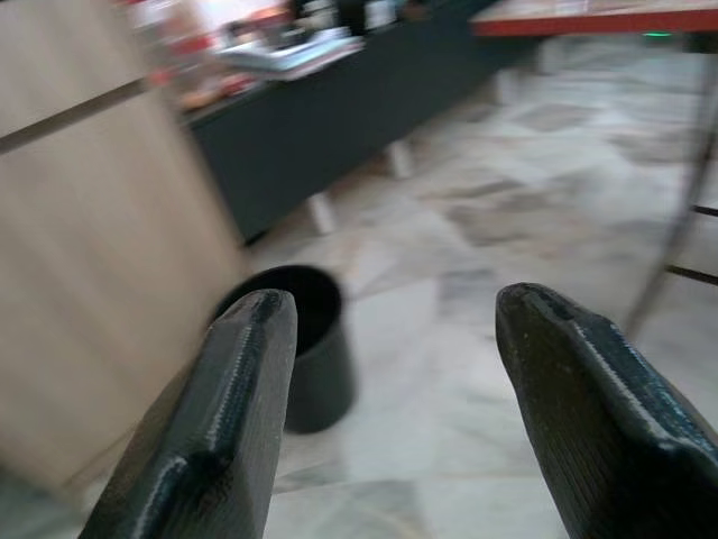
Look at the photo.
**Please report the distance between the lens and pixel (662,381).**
Approximately 6.3 centimeters.

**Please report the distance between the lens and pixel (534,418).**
Approximately 8.5 centimeters.

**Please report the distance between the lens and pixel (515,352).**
Approximately 9.5 centimeters.

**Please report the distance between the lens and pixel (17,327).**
Approximately 83.6 centimeters.

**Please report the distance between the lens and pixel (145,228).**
Approximately 91.5 centimeters.

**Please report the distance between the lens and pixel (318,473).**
Approximately 93.4 centimeters.

